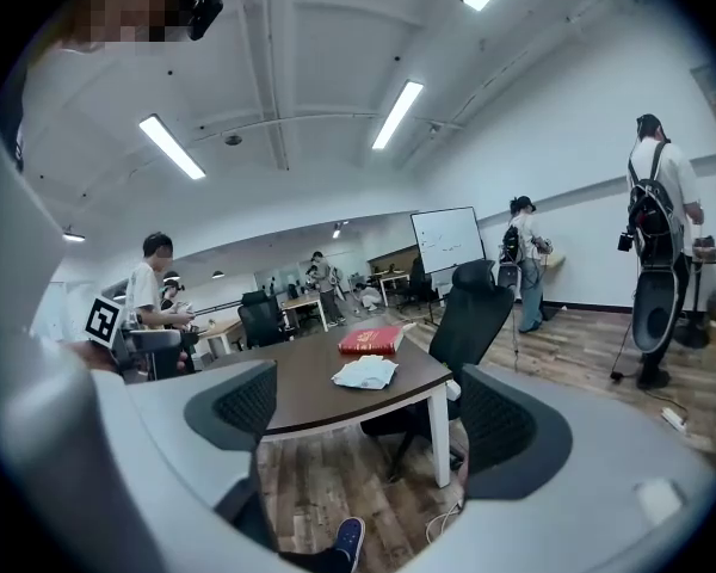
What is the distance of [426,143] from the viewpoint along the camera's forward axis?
2.72m

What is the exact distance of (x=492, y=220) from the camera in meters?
2.44

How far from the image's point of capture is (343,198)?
3500 mm

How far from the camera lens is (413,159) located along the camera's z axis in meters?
3.29

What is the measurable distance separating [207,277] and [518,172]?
6.79 metres

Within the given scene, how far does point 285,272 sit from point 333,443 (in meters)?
4.23

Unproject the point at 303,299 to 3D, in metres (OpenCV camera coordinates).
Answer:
(-1.200, 0.281, 3.913)

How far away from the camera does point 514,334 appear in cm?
167.1

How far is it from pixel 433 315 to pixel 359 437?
2.58 m

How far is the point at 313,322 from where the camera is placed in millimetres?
4610

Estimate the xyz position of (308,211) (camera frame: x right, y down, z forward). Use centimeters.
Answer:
(-99.5, -147.4, 336.6)

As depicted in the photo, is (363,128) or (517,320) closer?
(517,320)

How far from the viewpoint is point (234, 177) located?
2.93m

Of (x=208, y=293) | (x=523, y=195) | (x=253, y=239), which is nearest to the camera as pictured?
(x=523, y=195)

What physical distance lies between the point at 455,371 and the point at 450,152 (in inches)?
144.99

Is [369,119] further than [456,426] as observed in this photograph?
Yes

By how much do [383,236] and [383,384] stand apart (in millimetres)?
5065

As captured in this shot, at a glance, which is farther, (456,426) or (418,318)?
(418,318)

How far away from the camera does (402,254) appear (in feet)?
17.14

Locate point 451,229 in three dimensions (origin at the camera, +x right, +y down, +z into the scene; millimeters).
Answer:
(1508, -910, 2613)

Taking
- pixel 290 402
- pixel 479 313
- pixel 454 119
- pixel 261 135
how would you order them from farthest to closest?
pixel 261 135 > pixel 454 119 > pixel 479 313 > pixel 290 402

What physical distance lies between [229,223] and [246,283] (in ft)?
5.94

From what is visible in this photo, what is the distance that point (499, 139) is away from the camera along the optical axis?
170.7cm
